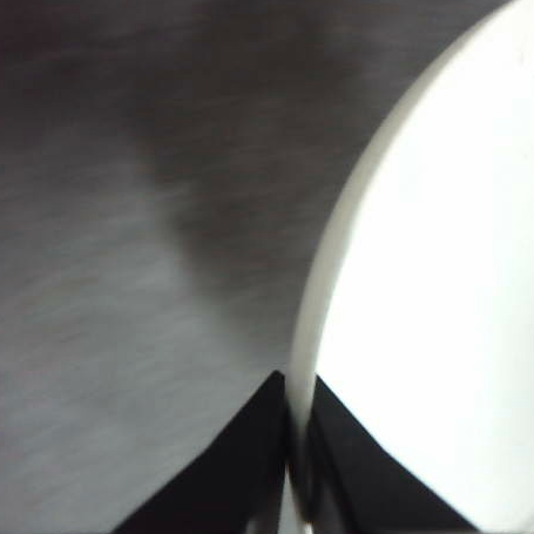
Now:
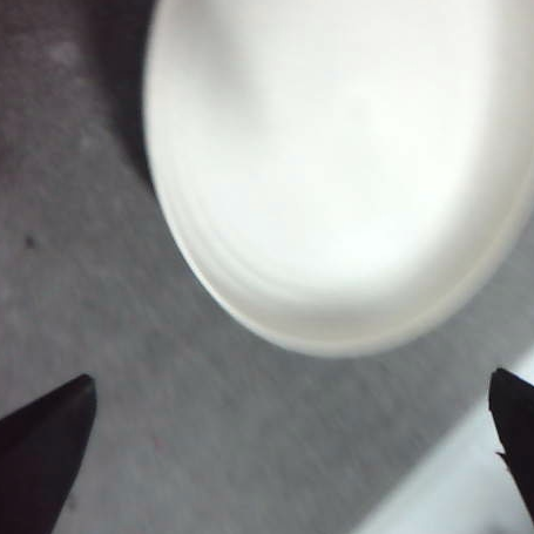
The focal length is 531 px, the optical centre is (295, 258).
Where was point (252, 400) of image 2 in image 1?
hidden
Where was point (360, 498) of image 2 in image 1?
out of view
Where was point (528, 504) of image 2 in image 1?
on the gripper
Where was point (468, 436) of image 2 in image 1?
out of view
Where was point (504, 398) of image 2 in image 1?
on the gripper
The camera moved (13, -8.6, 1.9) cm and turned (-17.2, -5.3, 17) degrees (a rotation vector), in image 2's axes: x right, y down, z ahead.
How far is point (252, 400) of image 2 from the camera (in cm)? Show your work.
In image 1: hidden, so can't triangulate
Depth by eye ≈ 26.5 cm
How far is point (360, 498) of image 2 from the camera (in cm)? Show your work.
In image 1: out of view, so can't triangulate
Depth by eye ≈ 32.2 cm
